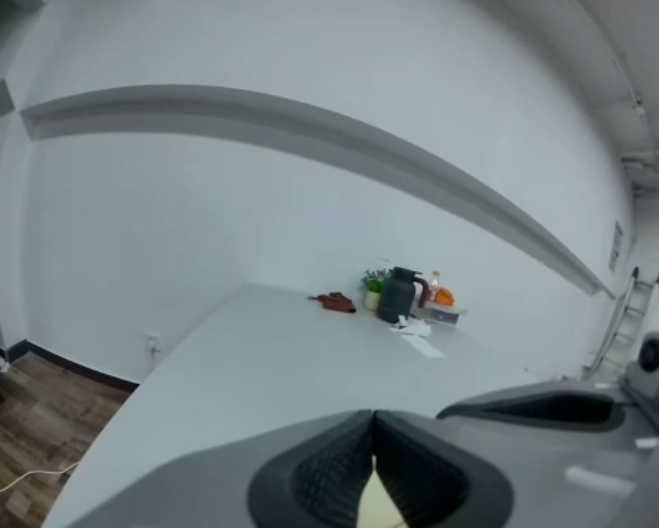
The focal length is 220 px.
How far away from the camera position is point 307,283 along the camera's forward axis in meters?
0.937

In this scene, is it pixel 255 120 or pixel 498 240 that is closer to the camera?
pixel 255 120

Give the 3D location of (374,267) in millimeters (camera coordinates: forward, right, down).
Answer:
(967, 200, 14)

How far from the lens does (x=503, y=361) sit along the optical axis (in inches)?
21.17

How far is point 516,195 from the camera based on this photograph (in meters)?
0.877

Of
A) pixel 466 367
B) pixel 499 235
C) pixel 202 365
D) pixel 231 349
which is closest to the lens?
pixel 202 365

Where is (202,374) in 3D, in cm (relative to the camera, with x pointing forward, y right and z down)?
(28.7, -19.9, 15.8)

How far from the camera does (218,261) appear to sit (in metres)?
0.874

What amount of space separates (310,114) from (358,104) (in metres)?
0.179

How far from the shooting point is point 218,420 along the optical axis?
0.210 metres

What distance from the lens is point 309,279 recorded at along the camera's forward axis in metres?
0.936

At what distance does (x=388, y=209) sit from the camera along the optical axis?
0.948m

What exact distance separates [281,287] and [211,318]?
44.2 centimetres

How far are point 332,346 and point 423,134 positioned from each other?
861 millimetres

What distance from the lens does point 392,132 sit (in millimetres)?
766

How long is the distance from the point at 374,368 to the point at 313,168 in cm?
78.9

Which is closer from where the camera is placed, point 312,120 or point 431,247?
point 312,120

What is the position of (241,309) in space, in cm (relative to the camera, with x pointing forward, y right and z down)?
(58.6, -24.6, 12.0)

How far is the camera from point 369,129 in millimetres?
782

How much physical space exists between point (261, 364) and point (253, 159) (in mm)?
792

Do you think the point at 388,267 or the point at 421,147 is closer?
the point at 421,147

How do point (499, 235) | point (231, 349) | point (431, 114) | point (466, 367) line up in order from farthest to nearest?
point (499, 235) → point (431, 114) → point (466, 367) → point (231, 349)

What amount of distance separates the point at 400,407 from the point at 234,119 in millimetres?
1098
